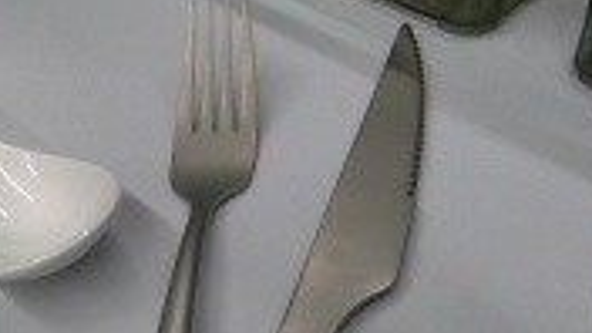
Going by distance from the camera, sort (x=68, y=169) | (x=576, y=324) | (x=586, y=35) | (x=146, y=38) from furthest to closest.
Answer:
(x=146, y=38)
(x=586, y=35)
(x=68, y=169)
(x=576, y=324)

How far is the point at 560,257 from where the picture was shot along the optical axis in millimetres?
174

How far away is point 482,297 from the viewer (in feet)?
0.55

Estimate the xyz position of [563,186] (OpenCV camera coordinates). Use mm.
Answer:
(63, 5, 189)

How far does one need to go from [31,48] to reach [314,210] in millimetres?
125

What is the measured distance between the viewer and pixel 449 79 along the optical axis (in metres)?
0.22

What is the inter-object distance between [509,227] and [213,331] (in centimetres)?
7.3

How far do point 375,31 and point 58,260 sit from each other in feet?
0.42

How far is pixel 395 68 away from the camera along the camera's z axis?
22.1 centimetres

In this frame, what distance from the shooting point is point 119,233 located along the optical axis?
0.610 ft

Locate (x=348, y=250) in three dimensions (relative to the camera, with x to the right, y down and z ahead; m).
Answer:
(0.011, 0.020, 0.176)

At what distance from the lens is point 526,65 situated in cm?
22.2

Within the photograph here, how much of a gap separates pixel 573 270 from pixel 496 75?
68 millimetres

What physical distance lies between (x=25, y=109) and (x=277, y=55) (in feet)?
0.27

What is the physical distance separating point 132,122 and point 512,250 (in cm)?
11.0

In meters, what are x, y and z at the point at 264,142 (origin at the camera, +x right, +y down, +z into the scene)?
(-0.010, -0.006, 0.208)

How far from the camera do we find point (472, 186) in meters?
0.19

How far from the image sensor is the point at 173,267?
177 millimetres

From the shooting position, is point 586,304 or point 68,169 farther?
point 68,169

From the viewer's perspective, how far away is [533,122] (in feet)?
0.68

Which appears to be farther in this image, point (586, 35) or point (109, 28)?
point (109, 28)

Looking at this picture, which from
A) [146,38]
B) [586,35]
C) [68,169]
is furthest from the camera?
[146,38]

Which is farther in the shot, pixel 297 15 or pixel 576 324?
pixel 297 15
